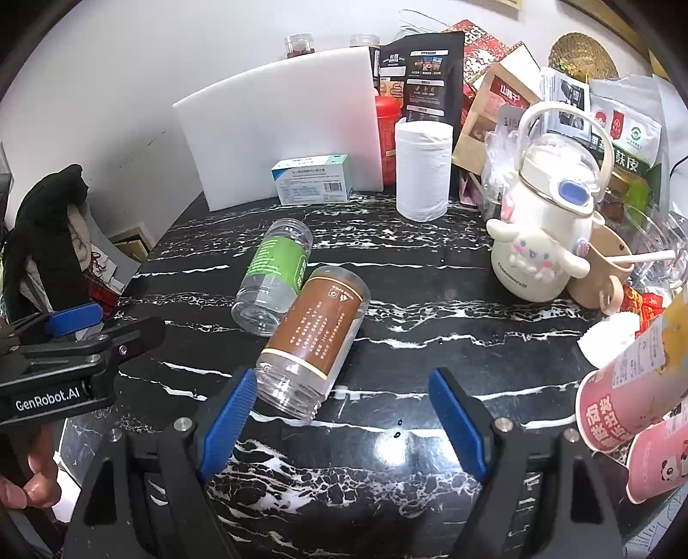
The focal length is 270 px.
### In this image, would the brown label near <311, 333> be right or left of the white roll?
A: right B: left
B: left

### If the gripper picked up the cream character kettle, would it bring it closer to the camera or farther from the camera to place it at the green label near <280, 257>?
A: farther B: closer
A: farther

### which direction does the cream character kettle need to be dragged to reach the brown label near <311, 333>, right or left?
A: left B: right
A: left

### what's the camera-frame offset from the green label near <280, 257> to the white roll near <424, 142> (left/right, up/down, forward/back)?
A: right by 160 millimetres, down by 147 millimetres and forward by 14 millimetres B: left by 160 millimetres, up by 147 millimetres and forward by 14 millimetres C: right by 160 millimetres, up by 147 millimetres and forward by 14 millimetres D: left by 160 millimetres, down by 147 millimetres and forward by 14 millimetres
C: right by 160 millimetres, up by 147 millimetres and forward by 14 millimetres

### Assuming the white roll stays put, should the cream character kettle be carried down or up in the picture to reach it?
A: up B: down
A: up

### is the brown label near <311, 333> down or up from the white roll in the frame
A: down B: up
A: down

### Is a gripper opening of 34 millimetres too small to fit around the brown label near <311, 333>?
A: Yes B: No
A: Yes

